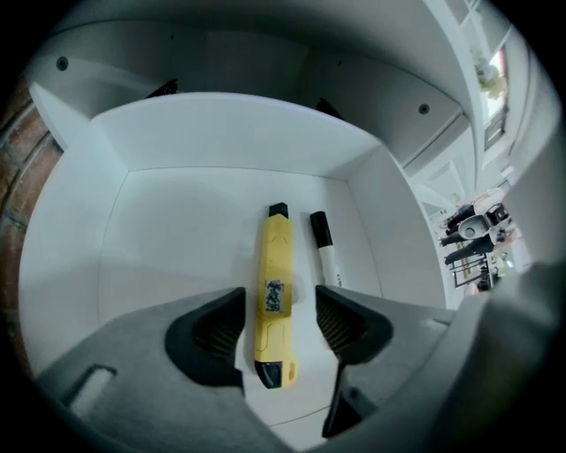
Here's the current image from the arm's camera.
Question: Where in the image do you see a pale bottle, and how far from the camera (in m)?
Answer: I don't see a pale bottle.

Question: Point to the black-capped white marker, then give the depth in m.
Answer: column 325, row 252, 0.13 meters

Question: Point to the yellow utility knife, then give the depth in m.
Answer: column 276, row 283, 0.10 meters

Question: Depth estimate for pixel column 344, row 245, please. No need to be exact.
Answer: 0.15 meters

